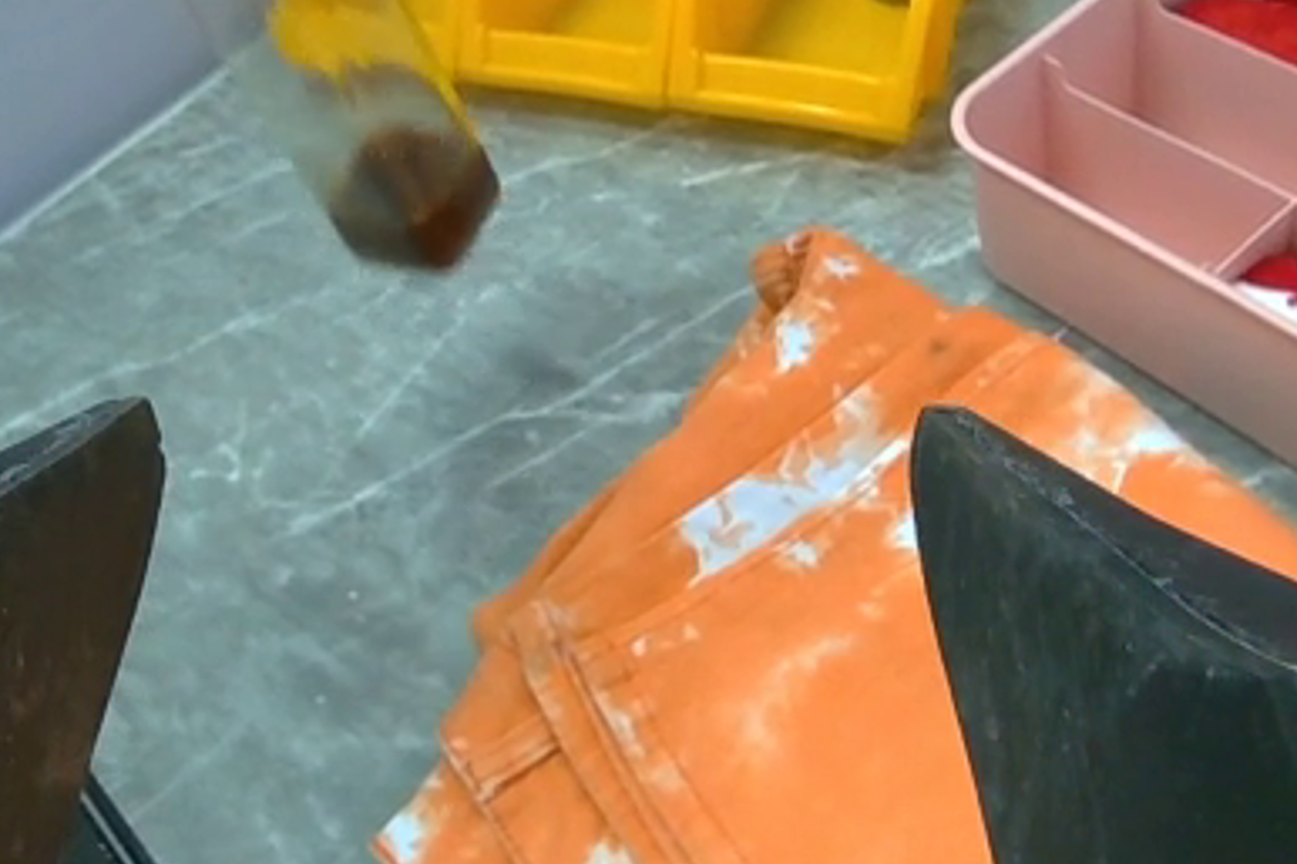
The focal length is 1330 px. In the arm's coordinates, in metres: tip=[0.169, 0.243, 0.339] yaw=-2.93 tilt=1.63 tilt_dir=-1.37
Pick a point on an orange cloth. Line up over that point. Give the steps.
Orange cloth: at (693, 825)
Where the gripper would land: below the image
Error right in the image ≈ -0.037 m
Error up in the image ≈ 0.068 m
Image right, in the arm's axes = (cos(yaw), sin(yaw)) = (cos(-2.93), sin(-2.93)) = (-0.978, -0.210)
Image up, in the arm's axes = (-sin(yaw), cos(yaw)) = (0.210, -0.978)
Move = error right · image right + error up · image up = -0.037 · (-0.978, -0.210) + 0.068 · (0.210, -0.978) = (0.050, -0.059) m
New position = tip + move = (0.169, 0.243) + (0.050, -0.059) = (0.219, 0.184) m
Distance to move = √(0.050² + (-0.059)²) = 0.077 m
Already lined up (within 0.02 m)? 0.077 ≥ 0.02, so no
